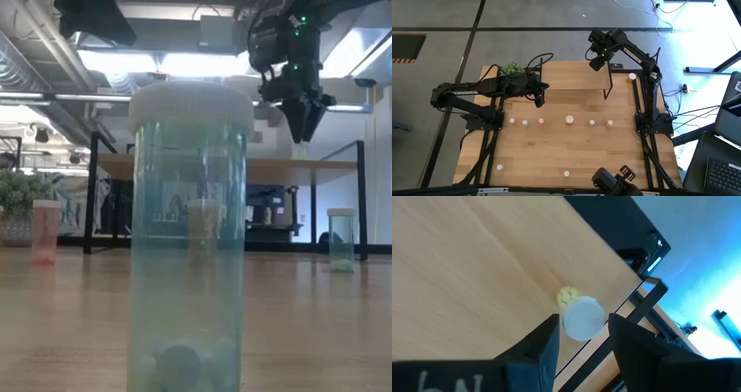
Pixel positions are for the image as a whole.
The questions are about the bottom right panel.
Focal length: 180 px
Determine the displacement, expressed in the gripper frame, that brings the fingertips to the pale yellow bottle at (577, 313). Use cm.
The move is 0.4 cm to the left, 1.0 cm up and 0.6 cm back.
